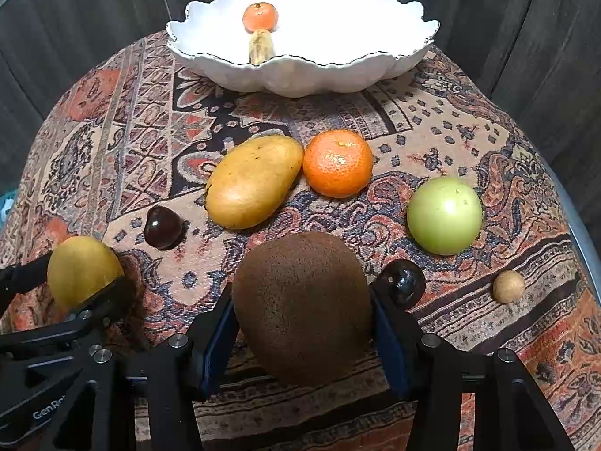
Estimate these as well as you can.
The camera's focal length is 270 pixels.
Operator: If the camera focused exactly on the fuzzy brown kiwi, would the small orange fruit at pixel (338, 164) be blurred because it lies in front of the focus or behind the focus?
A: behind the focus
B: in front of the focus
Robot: A
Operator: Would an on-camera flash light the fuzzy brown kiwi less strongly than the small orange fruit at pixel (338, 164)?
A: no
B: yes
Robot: A
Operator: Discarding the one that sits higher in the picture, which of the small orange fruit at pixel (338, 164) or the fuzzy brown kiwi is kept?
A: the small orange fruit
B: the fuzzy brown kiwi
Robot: B
